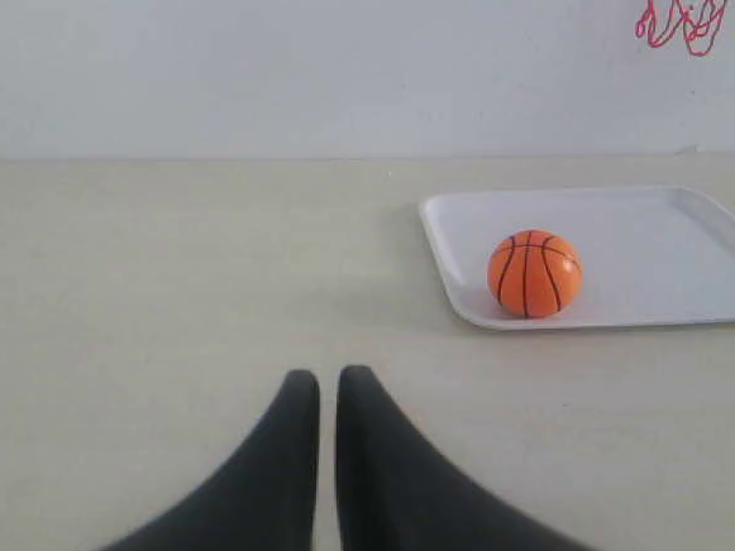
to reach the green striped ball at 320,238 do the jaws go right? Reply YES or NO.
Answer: not in view
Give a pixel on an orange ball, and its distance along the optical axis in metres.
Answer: 533,272, 0.399 metres
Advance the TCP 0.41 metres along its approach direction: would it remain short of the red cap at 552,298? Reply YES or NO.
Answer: not in view
